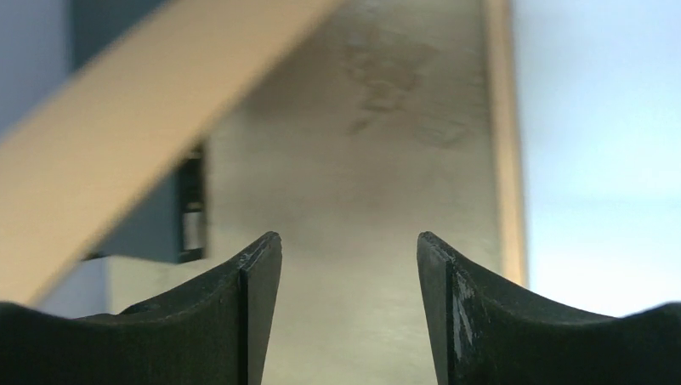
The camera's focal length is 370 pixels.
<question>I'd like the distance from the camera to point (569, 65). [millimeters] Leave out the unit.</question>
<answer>280</answer>
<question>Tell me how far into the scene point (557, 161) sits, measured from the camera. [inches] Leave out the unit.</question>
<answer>11.2</answer>
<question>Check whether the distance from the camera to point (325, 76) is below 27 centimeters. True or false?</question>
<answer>False.</answer>
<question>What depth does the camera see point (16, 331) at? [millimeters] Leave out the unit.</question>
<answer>36</answer>
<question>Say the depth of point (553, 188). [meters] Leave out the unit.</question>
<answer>0.287</answer>
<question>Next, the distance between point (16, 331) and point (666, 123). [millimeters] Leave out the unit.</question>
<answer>341</answer>
